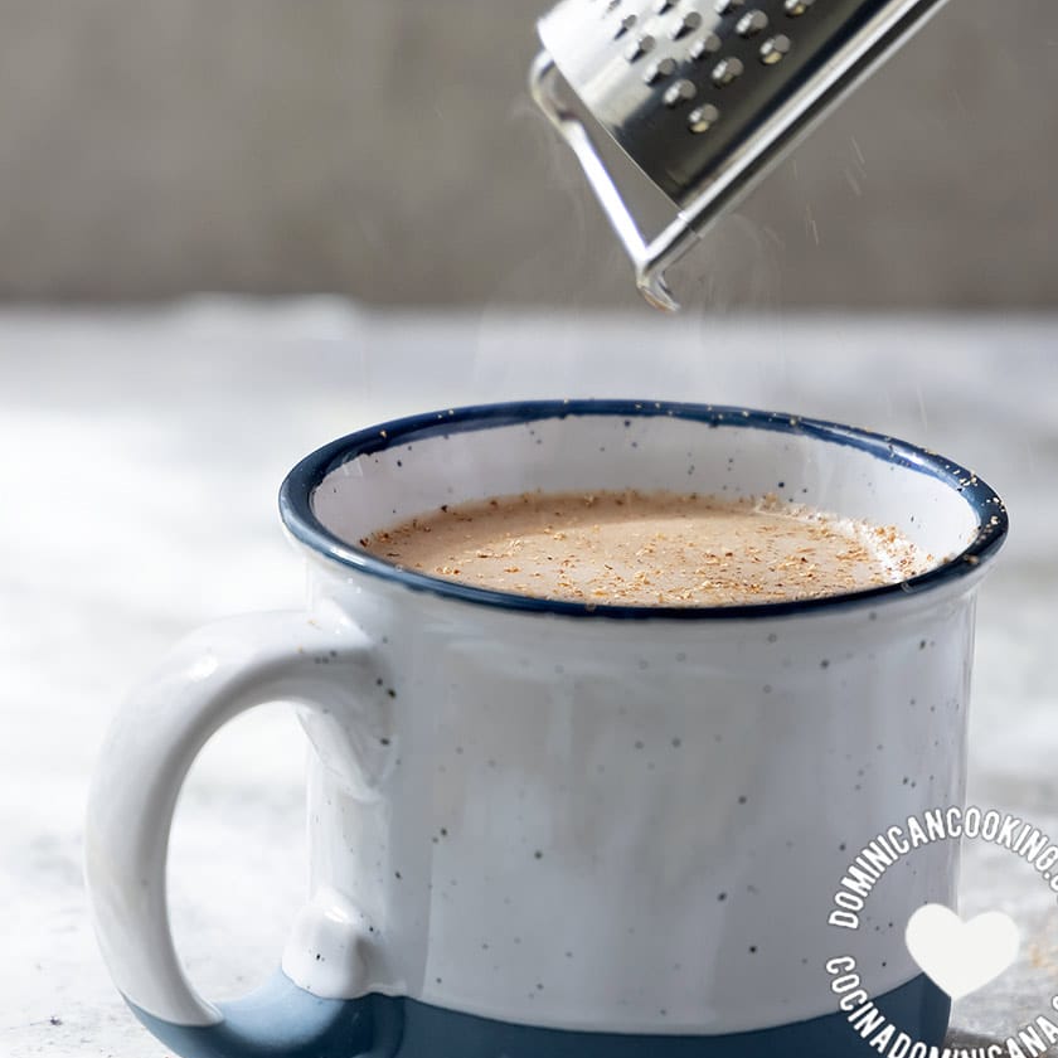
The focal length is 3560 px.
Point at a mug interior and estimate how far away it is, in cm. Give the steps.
Pixel: (634, 462)
Edge pixels: (294, 476), (994, 496)
Size in the image = √((994 - 294)² + (496 - 476)²) = 700 px
True size ≈ 9.4 cm
Distance from the camera = focal length · true size / size in the image = 3560 · 9.4 / 700 = 47.8 cm
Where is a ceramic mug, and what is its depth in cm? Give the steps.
Pixel: (577, 802)
Edge pixels: (107, 959), (965, 673)
Size in the image = √((965 - 107)² + (959 - 673)²) = 904 px
True size ≈ 10.7 cm
Distance from the camera = focal length · true size / size in the image = 3560 · 10.7 / 904 = 42.1 cm
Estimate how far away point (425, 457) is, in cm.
47.0
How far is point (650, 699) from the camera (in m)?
0.411
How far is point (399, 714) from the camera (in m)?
0.418
